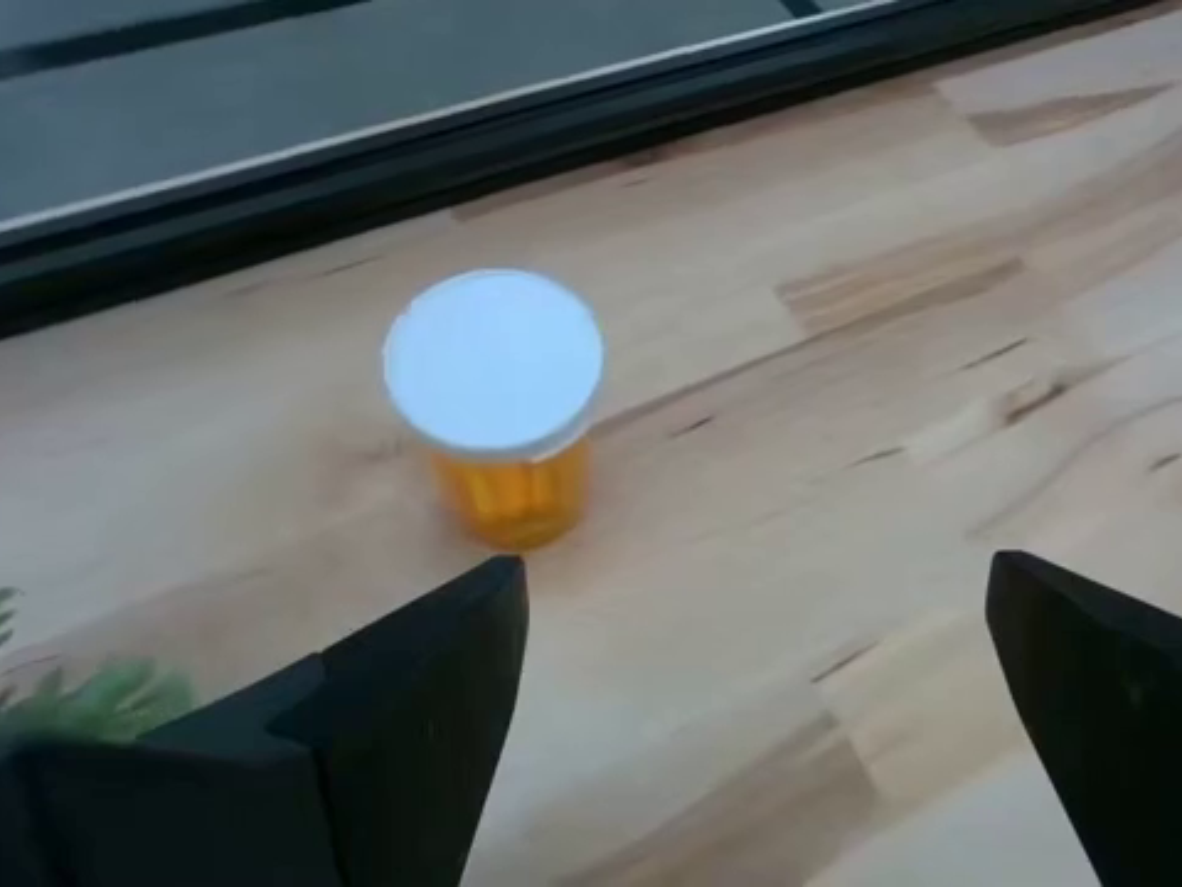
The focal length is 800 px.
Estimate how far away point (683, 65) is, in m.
0.292
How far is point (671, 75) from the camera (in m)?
0.292
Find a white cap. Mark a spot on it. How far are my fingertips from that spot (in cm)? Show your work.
Where the fingertips would meet: at (767, 591), depth ≈ 11.0 cm
White cap: at (493, 358), depth ≈ 16.6 cm
Forward = object depth - fingertip depth = 16.6 - 11.0 = 5.6 cm
Right of the fingertips ≈ -5.2 cm
Down from the fingertips ≈ -3.8 cm
Straight-line distance = sqrt(forward^2 + right^2 + down^2) = sqrt(5.6^2 + (-5.2)^2 + (-3.8)^2) = 8.5 cm
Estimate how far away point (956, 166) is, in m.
0.306
